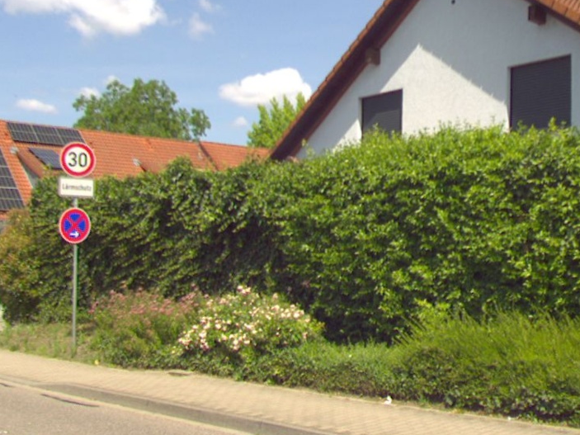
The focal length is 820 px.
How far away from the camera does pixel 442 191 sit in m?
9.64

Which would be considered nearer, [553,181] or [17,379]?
[553,181]

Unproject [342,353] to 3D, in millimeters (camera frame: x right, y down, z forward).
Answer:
(685, 1680, 10397)

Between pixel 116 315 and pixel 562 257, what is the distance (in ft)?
25.2

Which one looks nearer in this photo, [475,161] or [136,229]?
[475,161]

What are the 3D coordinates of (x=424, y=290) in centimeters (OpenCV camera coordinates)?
(163, 85, 976)

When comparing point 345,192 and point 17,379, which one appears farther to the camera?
point 17,379

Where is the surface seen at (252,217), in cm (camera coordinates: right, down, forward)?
(-54, 0, 1264)

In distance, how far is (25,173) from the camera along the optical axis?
37110 mm

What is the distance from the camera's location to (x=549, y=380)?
7509mm

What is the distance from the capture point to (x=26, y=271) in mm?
18546

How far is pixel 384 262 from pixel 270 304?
6.69ft

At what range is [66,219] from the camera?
56.8 ft

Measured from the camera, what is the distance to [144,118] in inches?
2951

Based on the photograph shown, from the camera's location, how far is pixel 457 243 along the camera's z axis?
31.3 ft

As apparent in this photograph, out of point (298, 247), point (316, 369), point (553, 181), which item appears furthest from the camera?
point (298, 247)

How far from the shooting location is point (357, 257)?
34.5ft

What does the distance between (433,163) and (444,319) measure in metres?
1.96

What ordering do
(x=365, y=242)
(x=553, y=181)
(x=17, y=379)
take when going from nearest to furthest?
(x=553, y=181) → (x=365, y=242) → (x=17, y=379)

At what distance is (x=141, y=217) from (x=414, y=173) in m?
6.62

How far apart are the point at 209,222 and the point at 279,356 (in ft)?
10.8

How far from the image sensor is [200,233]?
1368 cm

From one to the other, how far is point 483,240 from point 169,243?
6.89 metres
